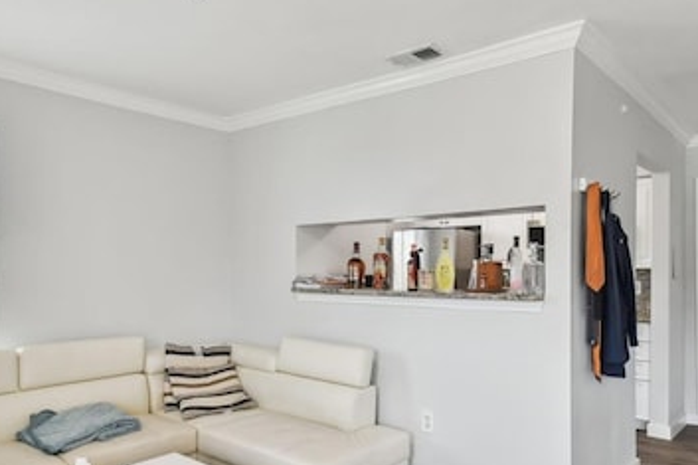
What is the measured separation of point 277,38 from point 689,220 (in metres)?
3.90

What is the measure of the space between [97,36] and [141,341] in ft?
6.14

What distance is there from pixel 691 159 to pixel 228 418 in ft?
14.2

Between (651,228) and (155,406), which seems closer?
(155,406)

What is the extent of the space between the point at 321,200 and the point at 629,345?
6.82ft

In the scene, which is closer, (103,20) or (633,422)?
(103,20)

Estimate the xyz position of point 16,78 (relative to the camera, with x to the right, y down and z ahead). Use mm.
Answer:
(-1967, -905, 3503)

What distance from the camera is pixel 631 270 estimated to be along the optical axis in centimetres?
327

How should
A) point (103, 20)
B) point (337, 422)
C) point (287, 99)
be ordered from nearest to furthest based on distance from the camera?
point (103, 20), point (337, 422), point (287, 99)

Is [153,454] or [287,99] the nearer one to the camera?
[153,454]

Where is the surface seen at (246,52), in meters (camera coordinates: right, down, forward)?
(-0.57, -0.98, 3.28)

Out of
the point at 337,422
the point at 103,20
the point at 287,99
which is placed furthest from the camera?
the point at 287,99

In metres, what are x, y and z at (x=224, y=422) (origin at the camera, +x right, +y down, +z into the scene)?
(-0.74, 1.13, 3.41)

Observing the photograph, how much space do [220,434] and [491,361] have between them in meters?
1.55

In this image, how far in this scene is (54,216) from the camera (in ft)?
12.0

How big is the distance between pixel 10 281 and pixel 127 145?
1.19m

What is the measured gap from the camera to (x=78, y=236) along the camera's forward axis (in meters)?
3.75

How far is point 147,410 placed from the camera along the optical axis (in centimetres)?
367

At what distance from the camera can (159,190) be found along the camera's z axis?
4.22 metres

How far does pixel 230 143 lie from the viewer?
4.71m

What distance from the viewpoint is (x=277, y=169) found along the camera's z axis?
4331mm

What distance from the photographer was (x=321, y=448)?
3.01 metres

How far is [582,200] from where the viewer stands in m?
3.02
